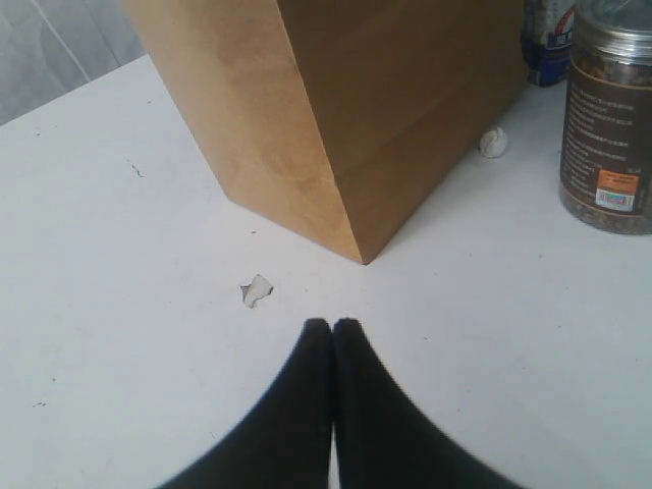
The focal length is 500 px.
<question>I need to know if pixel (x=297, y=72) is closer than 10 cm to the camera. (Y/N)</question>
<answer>N</answer>
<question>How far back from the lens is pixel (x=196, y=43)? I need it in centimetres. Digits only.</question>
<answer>25.4</answer>
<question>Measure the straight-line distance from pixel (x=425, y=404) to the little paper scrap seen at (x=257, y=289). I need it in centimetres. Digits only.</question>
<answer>13.2</answer>
